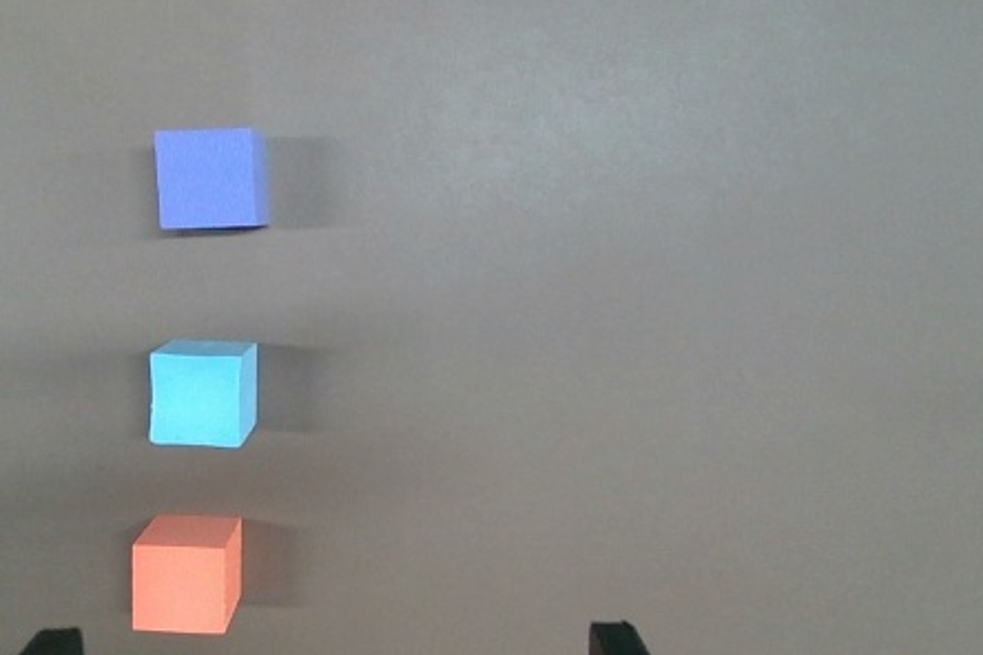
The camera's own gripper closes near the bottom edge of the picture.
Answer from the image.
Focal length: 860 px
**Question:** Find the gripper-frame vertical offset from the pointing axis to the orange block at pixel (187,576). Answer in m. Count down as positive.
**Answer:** 0.147

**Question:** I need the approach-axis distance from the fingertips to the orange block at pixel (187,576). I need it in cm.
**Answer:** 38.2

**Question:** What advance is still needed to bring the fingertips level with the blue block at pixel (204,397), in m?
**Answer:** 0.371

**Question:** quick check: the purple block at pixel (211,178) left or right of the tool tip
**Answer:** left

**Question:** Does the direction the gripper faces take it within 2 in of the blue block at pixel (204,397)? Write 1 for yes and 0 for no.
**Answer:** 0

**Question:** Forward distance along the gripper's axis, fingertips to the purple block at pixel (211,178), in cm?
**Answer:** 37.7

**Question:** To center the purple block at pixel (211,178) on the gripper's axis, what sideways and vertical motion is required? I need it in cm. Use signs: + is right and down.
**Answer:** (-9.8, -10.9)

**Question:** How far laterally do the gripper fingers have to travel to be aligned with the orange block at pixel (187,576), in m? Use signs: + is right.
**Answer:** -0.122

